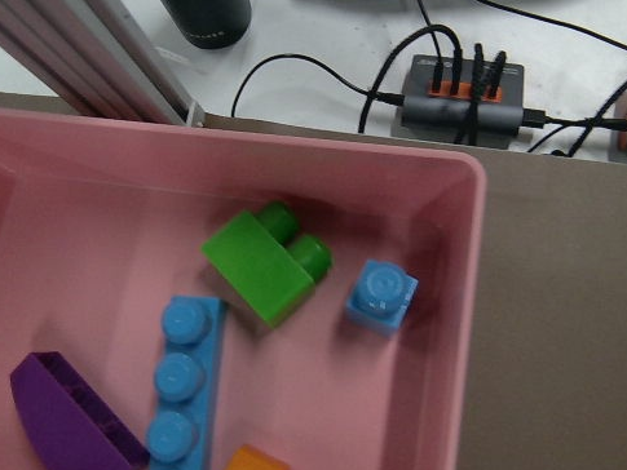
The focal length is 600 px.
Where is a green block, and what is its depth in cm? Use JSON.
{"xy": [273, 271], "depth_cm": 35.2}
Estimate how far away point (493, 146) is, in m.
0.49
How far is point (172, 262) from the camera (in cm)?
39.8
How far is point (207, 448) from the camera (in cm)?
35.5
